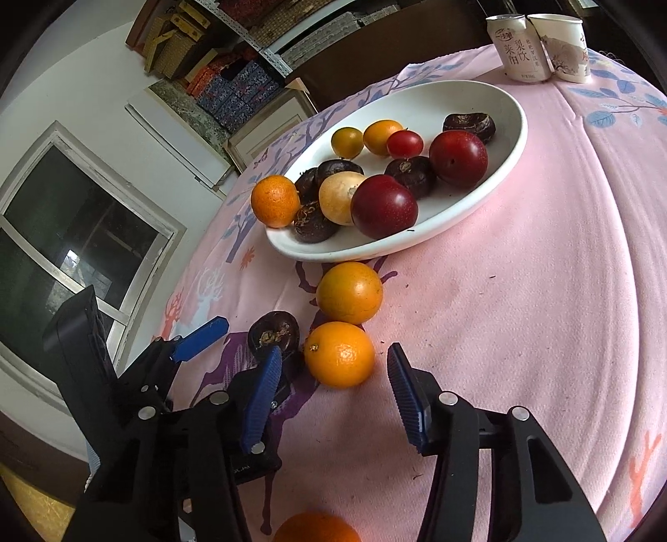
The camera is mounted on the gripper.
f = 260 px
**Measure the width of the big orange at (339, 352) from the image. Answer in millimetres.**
36 mm

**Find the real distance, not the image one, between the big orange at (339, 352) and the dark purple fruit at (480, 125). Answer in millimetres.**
Just about 185 mm.

